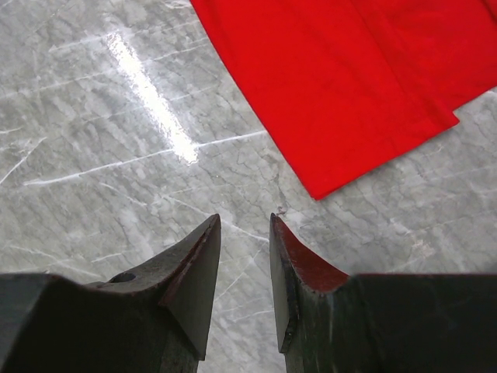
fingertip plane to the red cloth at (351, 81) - 114 mm
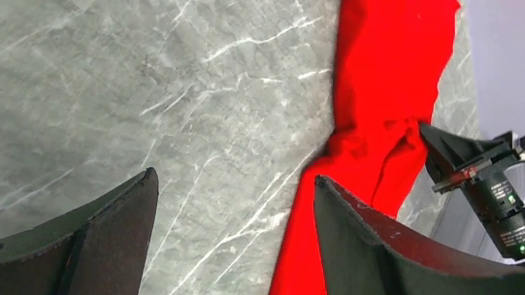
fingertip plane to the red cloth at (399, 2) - 264 mm
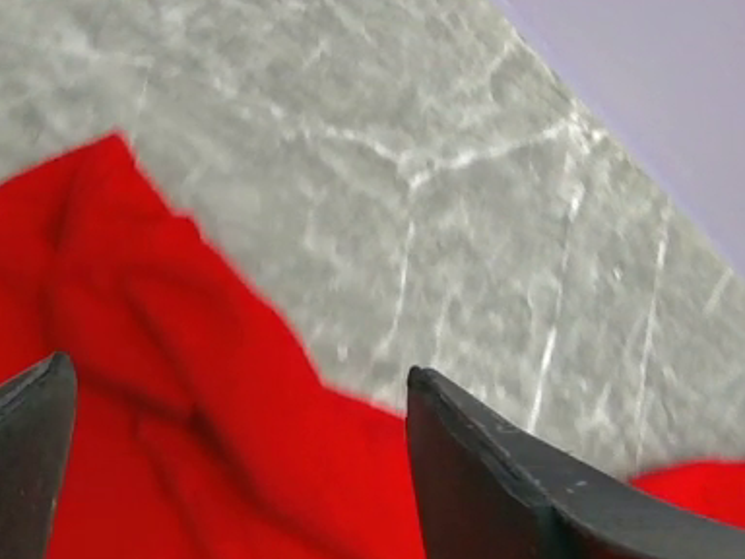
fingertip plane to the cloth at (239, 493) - 66 mm
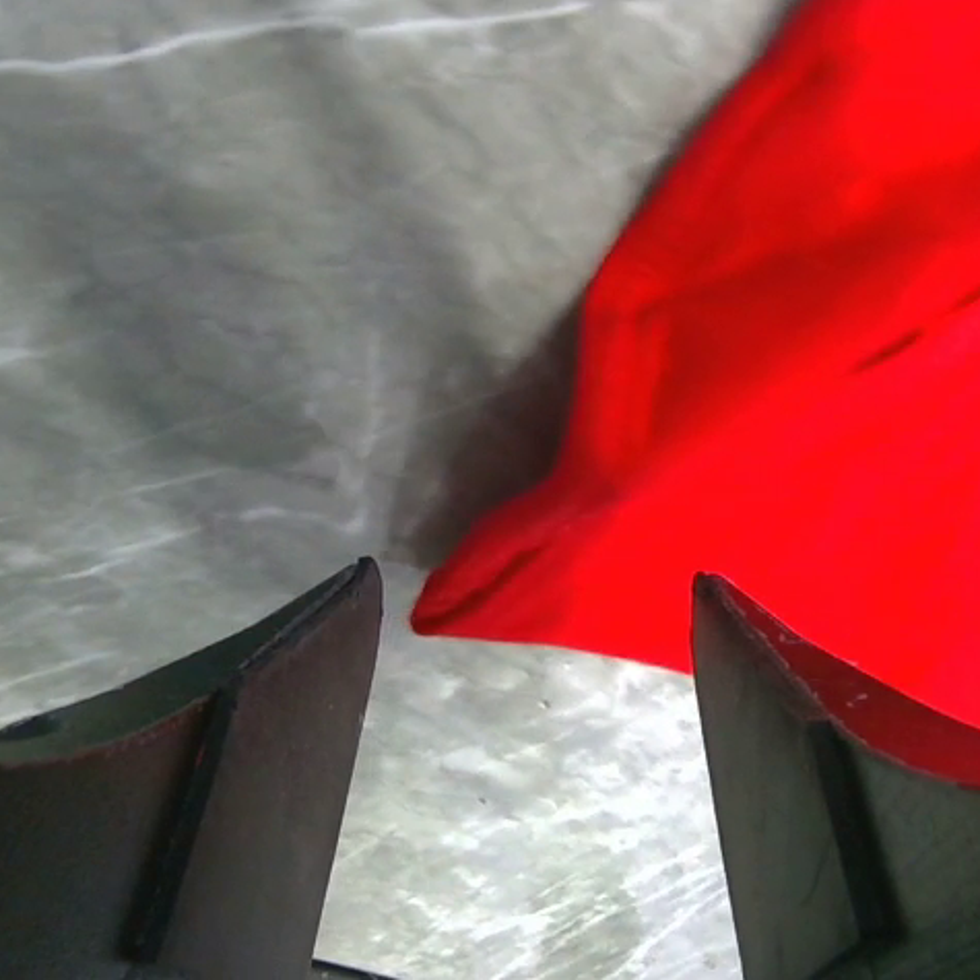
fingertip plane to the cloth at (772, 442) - 50 mm
